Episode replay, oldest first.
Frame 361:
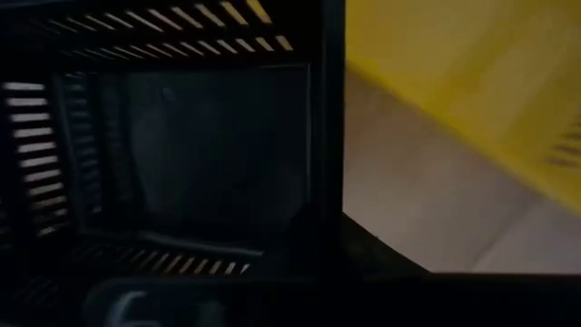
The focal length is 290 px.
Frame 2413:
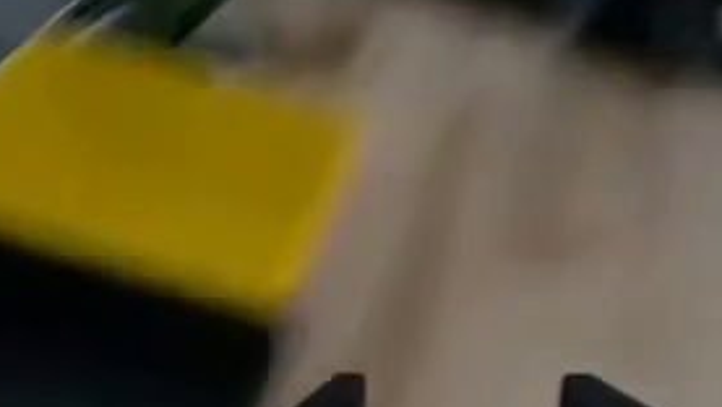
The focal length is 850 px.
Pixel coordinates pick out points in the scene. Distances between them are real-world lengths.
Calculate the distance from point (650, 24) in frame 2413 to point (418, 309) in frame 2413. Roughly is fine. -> 30 cm
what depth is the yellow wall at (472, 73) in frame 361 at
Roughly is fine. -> 16 cm
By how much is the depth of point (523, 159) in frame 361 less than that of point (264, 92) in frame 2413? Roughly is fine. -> 23 cm
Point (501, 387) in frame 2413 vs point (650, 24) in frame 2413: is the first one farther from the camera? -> no
